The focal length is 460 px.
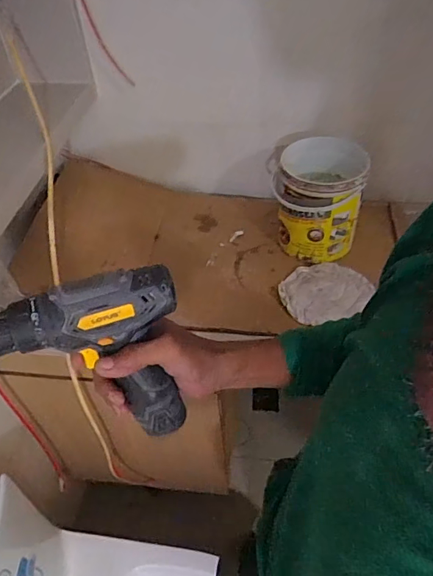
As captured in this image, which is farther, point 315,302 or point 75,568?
point 75,568

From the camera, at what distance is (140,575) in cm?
107.2

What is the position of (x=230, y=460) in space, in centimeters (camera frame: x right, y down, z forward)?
(5.0, 60.8, 160.5)

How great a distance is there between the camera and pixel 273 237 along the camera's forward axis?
104.6 cm

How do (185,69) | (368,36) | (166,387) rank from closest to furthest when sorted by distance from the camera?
1. (166,387)
2. (368,36)
3. (185,69)

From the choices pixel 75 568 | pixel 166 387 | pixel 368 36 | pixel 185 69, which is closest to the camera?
pixel 166 387

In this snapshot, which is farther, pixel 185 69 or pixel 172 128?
pixel 172 128

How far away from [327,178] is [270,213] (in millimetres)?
161

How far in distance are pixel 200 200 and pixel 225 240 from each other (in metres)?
0.15

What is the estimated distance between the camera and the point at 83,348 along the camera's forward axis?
417mm

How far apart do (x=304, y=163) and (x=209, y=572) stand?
960 millimetres

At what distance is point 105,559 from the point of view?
107.7 cm

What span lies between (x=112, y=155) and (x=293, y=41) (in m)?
0.52

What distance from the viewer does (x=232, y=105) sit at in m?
1.04

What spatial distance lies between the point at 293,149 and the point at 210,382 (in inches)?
24.42

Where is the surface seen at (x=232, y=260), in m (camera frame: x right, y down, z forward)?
(0.034, -0.060, 1.002)

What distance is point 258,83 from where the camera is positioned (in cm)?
98.9

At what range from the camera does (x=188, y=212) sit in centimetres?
107.9

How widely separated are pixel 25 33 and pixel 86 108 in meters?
0.19

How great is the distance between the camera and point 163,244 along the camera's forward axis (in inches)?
40.77

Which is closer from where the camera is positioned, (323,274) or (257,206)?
(323,274)

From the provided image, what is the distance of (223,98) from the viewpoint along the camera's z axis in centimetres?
102.4

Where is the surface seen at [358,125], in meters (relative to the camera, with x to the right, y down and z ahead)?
(0.315, -0.360, 1.008)
